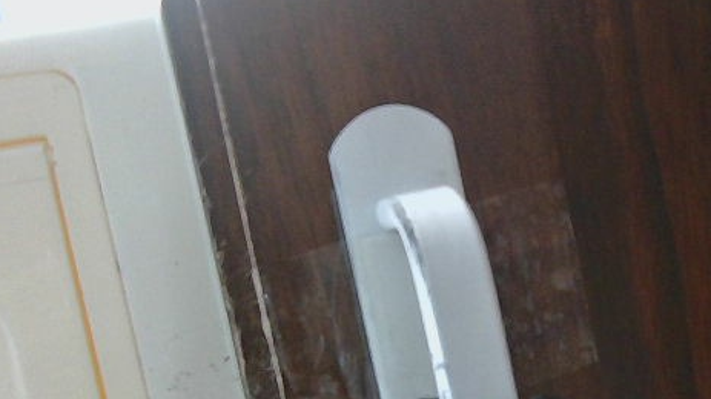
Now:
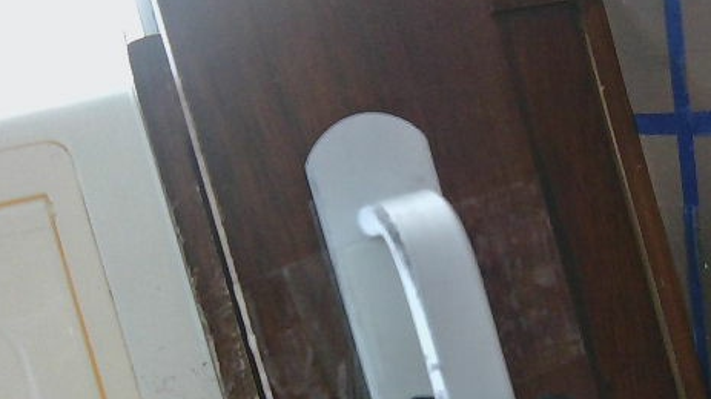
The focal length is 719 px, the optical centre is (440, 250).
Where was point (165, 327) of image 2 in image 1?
[181, 311]
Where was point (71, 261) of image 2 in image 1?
[72, 223]
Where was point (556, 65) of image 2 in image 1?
[676, 19]
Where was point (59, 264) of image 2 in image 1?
[56, 225]
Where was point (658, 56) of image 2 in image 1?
out of view
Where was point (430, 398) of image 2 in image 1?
moved
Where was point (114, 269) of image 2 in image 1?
[124, 235]
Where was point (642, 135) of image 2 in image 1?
out of view
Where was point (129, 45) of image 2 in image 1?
out of view
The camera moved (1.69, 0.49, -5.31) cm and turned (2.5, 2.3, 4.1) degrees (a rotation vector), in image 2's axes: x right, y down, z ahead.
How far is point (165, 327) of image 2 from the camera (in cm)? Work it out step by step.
In image 1: (181, 311)
Lens distortion: small
Without the rotation = (181, 311) rotated by (-2.5, -2.3, -4.1) degrees = (153, 364)
Disparity in y = 364 − 327 = 37 px
Pixels from centre = 364 − 250 = 114 px
Depth = (focal length × move down − pixels from centre × move ahead) ÷ disparity = (719 × 0.49 − 114 × (-5.31)) ÷ 37 = (352.31 − (-605.34)) ÷ 37 = 957.65 ÷ 37 = 25.9 cm
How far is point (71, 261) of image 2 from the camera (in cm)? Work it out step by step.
In image 1: (72, 223)
Lens distortion: small
Without the rotation = (72, 223) rotated by (-2.5, -2.3, -4.1) degrees = (35, 282)
Disparity in x = 35 − 71 = -36 px
Pixels from centre = 35 − 440 = -405 px
Depth = (focal length × move right − pixels from centre × move ahead) ÷ disparity = (719 × 1.69 − (-405) × (-5.31)) ÷ (-36) = (1215.11 − 2150.55) ÷ (-36) = -935.44 ÷ (-36) = 26.0 cm
